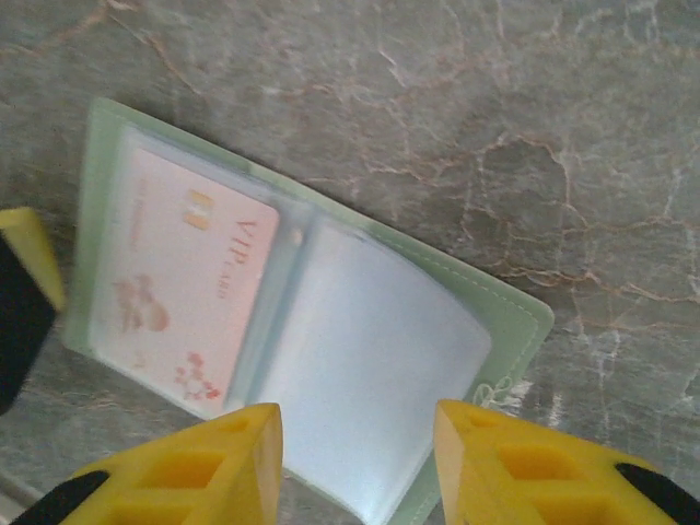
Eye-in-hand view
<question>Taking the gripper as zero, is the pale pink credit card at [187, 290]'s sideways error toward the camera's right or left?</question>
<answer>left</answer>
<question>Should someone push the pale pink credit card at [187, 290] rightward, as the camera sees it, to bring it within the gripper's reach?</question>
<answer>yes</answer>
